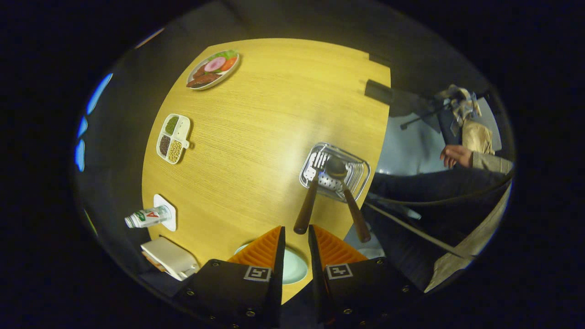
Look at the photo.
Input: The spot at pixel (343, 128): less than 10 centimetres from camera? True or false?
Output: false
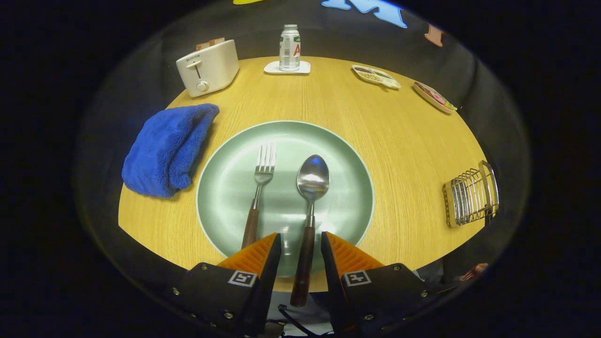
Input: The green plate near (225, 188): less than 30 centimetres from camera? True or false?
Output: true
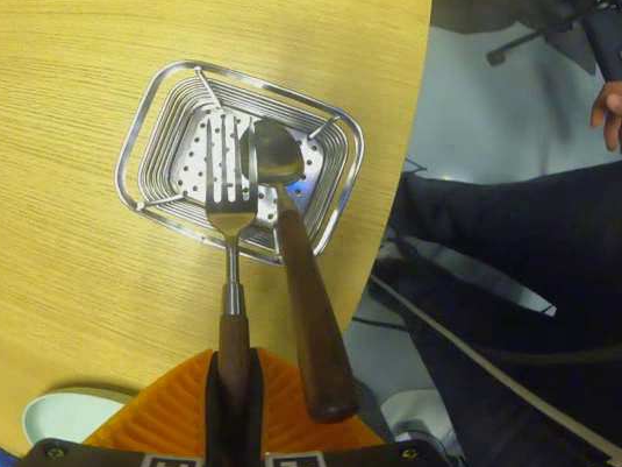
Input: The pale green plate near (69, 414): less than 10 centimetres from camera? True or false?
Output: false
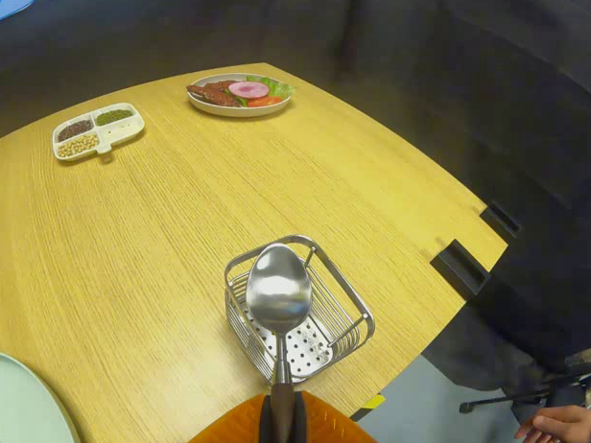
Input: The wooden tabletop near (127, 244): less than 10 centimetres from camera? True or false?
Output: false
